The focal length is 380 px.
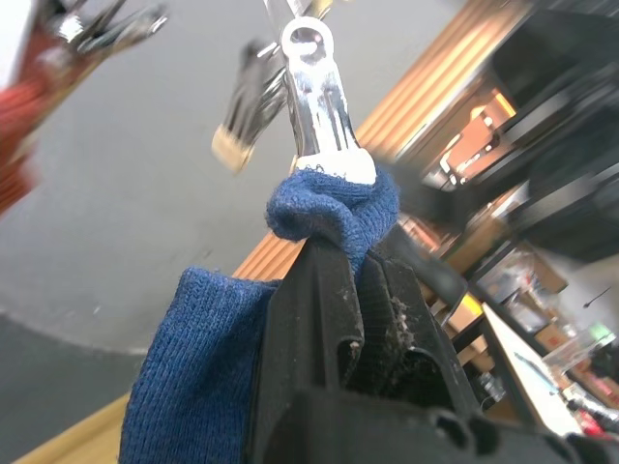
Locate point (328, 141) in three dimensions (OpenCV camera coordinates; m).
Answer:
(0.006, -0.025, 0.109)

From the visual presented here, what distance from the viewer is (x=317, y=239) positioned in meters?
0.086

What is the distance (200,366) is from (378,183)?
0.061 m

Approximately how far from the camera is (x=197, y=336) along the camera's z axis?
7.8 cm

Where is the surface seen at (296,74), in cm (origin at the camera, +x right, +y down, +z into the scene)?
(-0.4, -4.8, 11.7)

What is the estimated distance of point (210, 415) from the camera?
7.9 centimetres

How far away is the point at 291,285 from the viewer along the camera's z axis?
0.080m

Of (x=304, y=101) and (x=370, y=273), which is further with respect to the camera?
(x=304, y=101)

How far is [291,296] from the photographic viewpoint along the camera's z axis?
77 millimetres

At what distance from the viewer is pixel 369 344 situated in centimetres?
6.8

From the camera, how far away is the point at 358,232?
8.2 cm

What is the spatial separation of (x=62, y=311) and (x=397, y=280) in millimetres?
996

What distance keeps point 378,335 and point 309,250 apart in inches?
1.01

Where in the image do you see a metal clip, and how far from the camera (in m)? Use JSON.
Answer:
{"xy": [319, 115], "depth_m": 0.112}

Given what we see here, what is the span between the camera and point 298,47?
12.0 centimetres

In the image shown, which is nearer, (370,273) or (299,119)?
(370,273)
